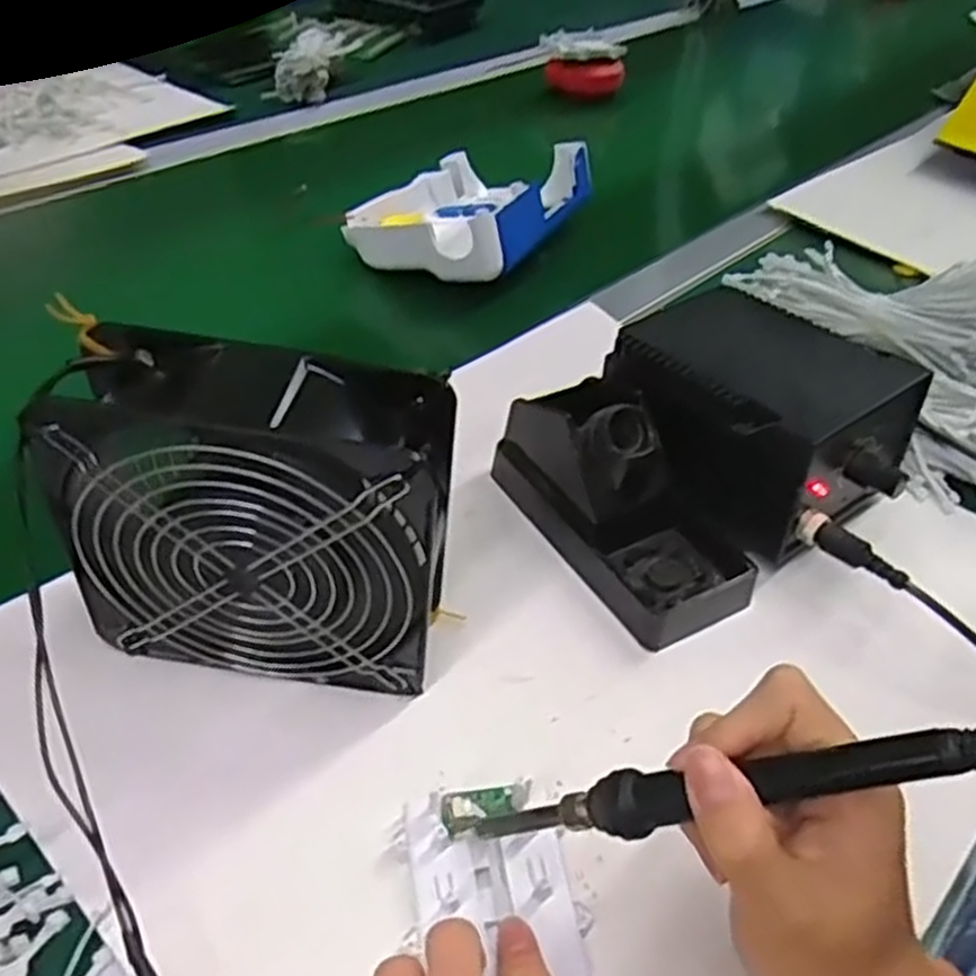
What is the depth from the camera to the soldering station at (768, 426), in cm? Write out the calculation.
Edges: (604, 366), (897, 486)
Actual size parallel to the image plane ≈ 18.4 cm
Size in pixels = sqrt((897 - 604)^2 + (486 - 366)^2) = 317 px
Focal length ≈ 880 px
Depth = focal length * actual size / size in pixels = 880 * 18.4 / 317 = 51.1 cm
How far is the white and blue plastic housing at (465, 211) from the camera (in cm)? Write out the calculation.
Edges: (345, 216), (590, 195)
Actual size parallel to the image plane ≈ 19.7 cm
Size in pixels = sqrt((590 - 345)^2 + (216 - 195)^2) = 246 px
Depth = focal length * actual size / size in pixels = 880 * 19.7 / 246 = 70.5 cm
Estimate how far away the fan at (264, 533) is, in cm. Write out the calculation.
Edges: (27, 475), (446, 536)
Actual size parallel to the image plane ≈ 17.8 cm
Size in pixels = sqrt((446 - 27)^2 + (536 - 475)^2) = 423 px
Depth = focal length * actual size / size in pixels = 880 * 17.8 / 423 = 37.0 cm
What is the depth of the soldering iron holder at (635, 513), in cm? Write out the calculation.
Edges: (516, 399), (682, 640)
Actual size parallel to the image plane ≈ 15.8 cm
Size in pixels = sqrt((682 - 516)^2 + (640 - 399)^2) = 293 px
Depth = focal length * actual size / size in pixels = 880 * 15.8 / 293 = 47.5 cm
